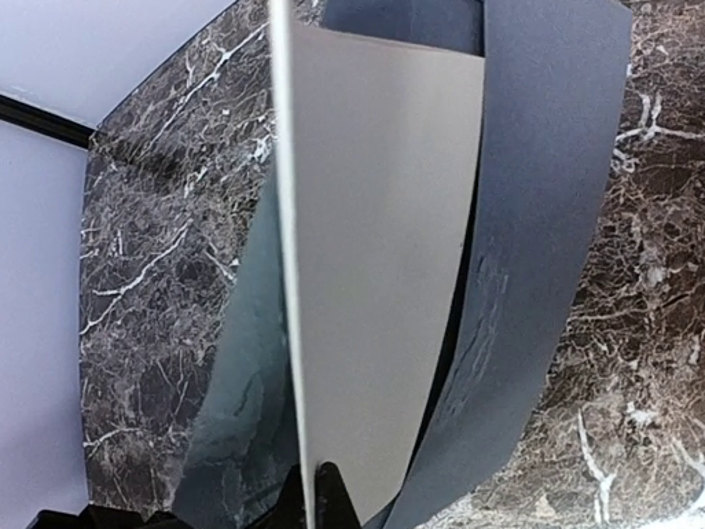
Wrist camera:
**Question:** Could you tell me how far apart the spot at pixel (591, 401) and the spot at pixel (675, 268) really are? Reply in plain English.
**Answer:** The spot at pixel (675, 268) lies at a distance from the spot at pixel (591, 401) of about 9 cm.

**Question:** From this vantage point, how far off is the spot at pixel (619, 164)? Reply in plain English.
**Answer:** Relative to the camera, the spot at pixel (619, 164) sits at a depth of 26 cm.

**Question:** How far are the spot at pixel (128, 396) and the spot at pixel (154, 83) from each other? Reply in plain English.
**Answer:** The Euclidean distance from the spot at pixel (128, 396) to the spot at pixel (154, 83) measures 43 cm.

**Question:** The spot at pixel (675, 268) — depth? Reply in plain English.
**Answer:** The depth at the spot at pixel (675, 268) is 23 cm.

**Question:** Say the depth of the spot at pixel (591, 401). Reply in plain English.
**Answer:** From the lens, the spot at pixel (591, 401) is about 25 cm away.

